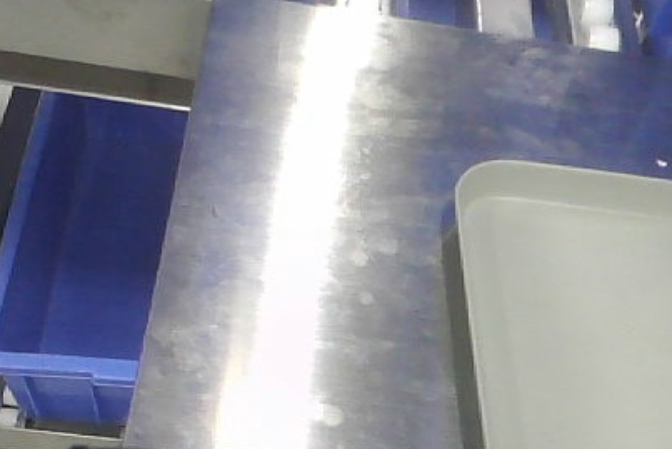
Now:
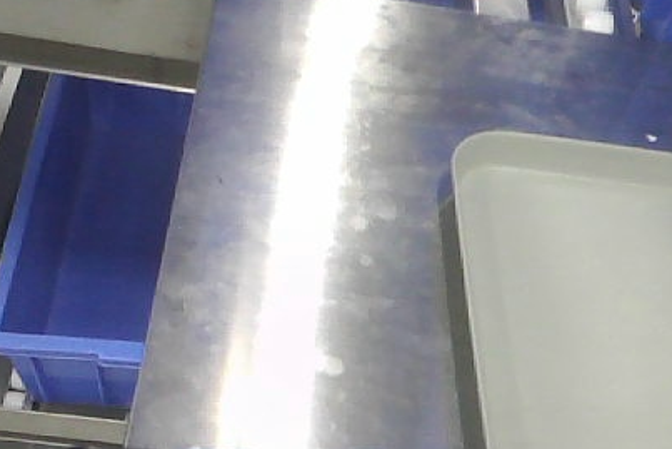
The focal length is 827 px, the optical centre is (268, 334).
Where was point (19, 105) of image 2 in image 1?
[12, 118]
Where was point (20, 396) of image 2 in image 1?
[14, 413]
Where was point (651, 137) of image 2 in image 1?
[661, 162]
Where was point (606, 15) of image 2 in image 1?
[612, 31]
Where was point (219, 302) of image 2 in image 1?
[211, 345]
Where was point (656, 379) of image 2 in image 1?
[670, 426]
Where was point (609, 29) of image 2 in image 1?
[615, 46]
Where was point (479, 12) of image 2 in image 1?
[482, 30]
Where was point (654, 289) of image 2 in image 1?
[666, 327]
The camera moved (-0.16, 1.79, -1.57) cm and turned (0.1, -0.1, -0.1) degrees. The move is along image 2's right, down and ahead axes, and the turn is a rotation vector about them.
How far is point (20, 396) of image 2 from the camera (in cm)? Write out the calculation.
Match in image 1: (14, 413)
Lens distortion: small
With the camera's turn undone = (14, 413) rotated by (-0.1, 0.1, 0.1) degrees = (15, 414)
Parallax in y = 414 - 396 = 18 px
Pixels from centre = 414 - 334 = 80 px
Depth = (focal length · move down - pixels from centre · move ahead) / parallax = (827 · 1.79 - 80 · (-1.57)) / 18 = (1480.33 - (-125.6)) / 18 = 1605.93 / 18 = 89.2 cm
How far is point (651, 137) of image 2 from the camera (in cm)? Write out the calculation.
Match in image 1: (661, 162)
Lens distortion: small
With the camera's turn undone = (661, 162) rotated by (-0.1, 0.1, 0.1) degrees = (663, 164)
Parallax in y = 164 - 137 = 27 px
Pixels from centre = 164 - 334 = -170 px
Depth = (focal length · move down - pixels from centre · move ahead) / parallax = (827 · 1.79 - (-170) · (-1.57)) / 27 = (1480.33 - 266.9) / 27 = 1213.43 / 27 = 44.9 cm
